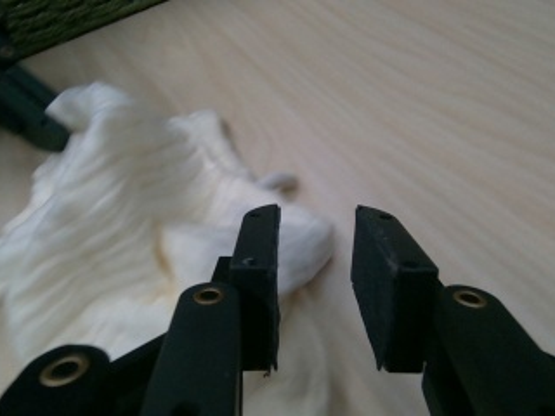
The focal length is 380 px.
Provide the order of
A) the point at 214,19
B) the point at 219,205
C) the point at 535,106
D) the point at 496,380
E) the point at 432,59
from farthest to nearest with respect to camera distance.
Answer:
the point at 214,19 > the point at 432,59 > the point at 535,106 > the point at 219,205 > the point at 496,380

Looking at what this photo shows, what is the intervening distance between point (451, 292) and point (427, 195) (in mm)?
118

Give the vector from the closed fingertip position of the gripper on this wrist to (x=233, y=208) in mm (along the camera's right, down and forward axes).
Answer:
(-30, -8, 65)

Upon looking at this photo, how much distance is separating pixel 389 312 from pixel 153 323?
10.0cm

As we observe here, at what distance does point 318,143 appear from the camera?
0.209 metres

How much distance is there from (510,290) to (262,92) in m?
0.172

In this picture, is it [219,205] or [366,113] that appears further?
[366,113]

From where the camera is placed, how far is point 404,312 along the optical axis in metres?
0.074

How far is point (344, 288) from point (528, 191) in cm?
10.1

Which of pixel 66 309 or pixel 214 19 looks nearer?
pixel 66 309

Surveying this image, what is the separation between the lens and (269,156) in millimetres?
206

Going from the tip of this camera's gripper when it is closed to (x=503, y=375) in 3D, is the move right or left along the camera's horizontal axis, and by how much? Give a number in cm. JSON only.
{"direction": "right", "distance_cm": 2.3}

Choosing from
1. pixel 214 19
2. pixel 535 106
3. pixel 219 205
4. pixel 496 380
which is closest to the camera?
pixel 496 380

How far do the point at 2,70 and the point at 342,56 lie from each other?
0.195 m

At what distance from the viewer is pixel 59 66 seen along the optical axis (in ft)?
0.931

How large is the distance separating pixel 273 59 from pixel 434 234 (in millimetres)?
161

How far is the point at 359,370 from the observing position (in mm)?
141

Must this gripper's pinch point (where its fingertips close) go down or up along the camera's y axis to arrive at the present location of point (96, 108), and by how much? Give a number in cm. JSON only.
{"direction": "up", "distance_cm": 5.4}

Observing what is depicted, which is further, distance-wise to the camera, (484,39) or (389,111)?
(484,39)

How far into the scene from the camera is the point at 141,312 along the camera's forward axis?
0.147 meters

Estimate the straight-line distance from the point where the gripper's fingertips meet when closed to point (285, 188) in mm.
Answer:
83

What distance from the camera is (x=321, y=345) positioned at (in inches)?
5.80

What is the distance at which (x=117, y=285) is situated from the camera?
150 mm

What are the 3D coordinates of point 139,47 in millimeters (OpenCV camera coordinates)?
(-105, -122, 285)

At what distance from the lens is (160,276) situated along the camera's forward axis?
0.521 feet

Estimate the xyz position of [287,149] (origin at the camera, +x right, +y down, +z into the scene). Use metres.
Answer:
(0.005, -0.032, 0.208)

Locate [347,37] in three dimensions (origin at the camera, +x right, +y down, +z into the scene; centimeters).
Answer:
(4.9, -11.9, 26.2)
